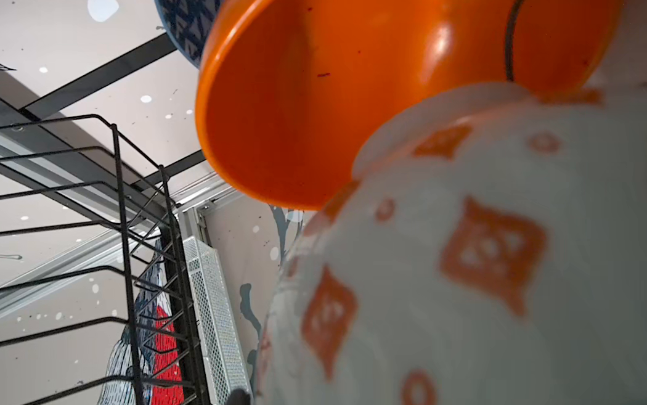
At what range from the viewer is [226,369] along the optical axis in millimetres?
576

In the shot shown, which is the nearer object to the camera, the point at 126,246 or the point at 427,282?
the point at 427,282

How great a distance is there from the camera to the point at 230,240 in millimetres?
686

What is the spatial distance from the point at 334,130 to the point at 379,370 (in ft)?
0.37

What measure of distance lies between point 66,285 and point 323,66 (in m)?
0.77

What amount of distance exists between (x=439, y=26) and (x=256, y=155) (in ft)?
0.24

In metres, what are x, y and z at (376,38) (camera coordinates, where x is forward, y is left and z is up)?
(0.143, -0.018, 0.054)

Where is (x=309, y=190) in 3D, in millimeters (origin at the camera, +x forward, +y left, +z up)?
(156, 6, 5)

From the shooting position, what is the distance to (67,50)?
0.41 metres

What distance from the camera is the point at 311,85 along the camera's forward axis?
0.15 m

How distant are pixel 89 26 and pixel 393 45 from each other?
1.271 ft

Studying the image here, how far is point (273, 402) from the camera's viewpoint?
2.76 inches

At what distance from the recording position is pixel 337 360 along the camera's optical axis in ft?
0.20

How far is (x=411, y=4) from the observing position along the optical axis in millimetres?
133

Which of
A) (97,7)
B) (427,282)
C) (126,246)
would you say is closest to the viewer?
(427,282)

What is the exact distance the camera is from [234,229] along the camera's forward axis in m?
0.69

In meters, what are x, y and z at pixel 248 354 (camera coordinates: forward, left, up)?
(0.631, 0.115, -0.210)

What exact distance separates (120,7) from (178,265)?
0.847 feet

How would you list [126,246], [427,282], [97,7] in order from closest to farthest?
[427,282] → [126,246] → [97,7]

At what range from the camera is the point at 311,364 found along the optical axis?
66 millimetres

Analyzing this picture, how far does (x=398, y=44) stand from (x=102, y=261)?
726mm
